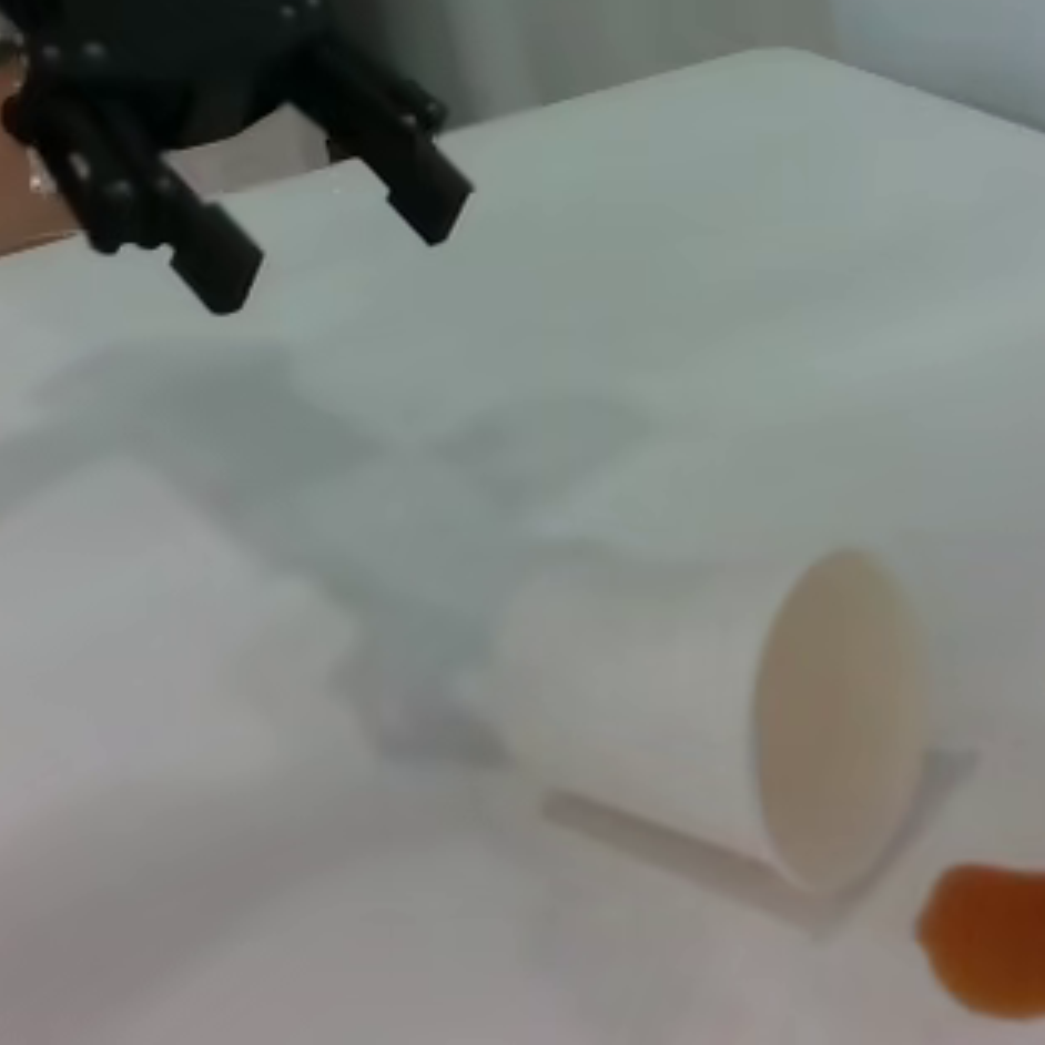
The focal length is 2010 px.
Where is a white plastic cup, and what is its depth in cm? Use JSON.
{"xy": [737, 703], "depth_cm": 44.8}
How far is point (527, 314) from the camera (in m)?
0.794
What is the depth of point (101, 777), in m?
0.539
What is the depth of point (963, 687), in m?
0.530
